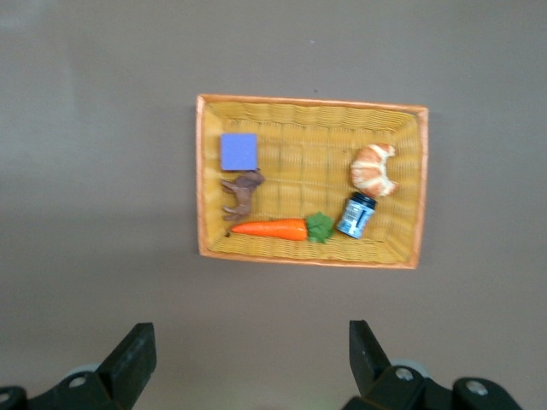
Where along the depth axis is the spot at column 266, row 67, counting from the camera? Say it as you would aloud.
six hundred twelve millimetres
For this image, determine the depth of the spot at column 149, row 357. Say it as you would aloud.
one hundred forty-two millimetres
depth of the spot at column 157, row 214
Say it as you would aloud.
six hundred forty-eight millimetres
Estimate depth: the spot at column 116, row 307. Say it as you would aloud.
six hundred seventy-two millimetres
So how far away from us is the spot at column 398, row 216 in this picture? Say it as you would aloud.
six hundred twenty millimetres
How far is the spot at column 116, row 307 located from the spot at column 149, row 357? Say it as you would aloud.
six hundred eleven millimetres
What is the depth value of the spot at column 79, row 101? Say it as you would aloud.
six hundred twenty-four millimetres
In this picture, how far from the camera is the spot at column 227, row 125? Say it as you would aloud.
six hundred fourteen millimetres
